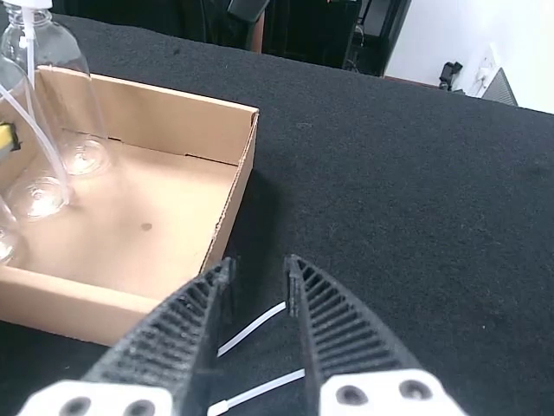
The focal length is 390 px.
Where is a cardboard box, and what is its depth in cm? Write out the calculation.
Position in the image: (147, 223)
Edges: (85, 339), (168, 90)
Span in the image = sqrt((168 - 85)**2 + (339 - 90)**2) = 262 px
Actual span ~ 18.9 cm
Distance from the camera = focal length * actual span / span in the image = 390 * 18.9 / 262 = 28.1 cm
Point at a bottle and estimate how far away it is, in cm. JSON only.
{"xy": [35, 42], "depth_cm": 24.1}
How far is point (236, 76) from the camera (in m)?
0.448
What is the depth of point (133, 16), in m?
0.908
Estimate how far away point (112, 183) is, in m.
0.318
